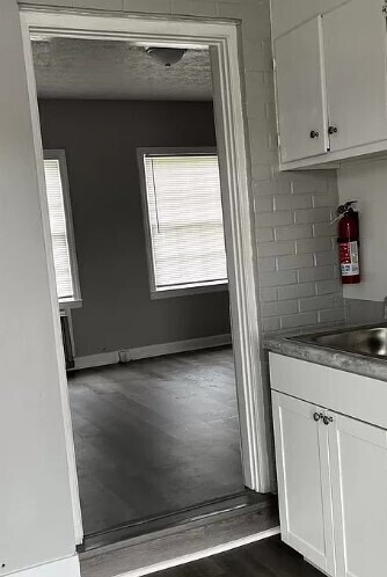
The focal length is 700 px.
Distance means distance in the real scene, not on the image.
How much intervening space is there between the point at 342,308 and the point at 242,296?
0.53 m

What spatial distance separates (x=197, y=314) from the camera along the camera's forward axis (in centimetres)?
744

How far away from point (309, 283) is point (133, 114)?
4236mm

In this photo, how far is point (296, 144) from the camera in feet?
9.96

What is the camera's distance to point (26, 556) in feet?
8.88

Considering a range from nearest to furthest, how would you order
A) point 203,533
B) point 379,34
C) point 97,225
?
1. point 379,34
2. point 203,533
3. point 97,225

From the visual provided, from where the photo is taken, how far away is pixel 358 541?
2.38 m

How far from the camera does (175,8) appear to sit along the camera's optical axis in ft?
9.62

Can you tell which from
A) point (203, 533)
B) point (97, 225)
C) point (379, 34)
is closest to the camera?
point (379, 34)

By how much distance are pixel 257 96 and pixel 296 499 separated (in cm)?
173

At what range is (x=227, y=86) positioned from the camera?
3109mm

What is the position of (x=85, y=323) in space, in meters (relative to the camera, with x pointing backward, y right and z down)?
(-6.83, -1.06, 0.34)

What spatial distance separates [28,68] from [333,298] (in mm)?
1699

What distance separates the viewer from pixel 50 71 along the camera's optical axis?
5372 millimetres

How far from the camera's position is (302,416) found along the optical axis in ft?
8.70

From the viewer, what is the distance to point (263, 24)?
312 cm

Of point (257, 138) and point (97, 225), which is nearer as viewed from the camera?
point (257, 138)

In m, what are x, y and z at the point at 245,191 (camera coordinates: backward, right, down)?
(-3.14, 0.23, -0.43)

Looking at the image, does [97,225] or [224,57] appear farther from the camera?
[97,225]

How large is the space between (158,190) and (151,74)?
161 centimetres

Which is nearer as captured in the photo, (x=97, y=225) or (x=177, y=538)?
(x=177, y=538)

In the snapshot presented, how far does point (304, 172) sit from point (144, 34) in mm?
934

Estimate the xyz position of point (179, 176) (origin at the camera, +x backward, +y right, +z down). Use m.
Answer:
(-7.31, -0.15, -1.16)
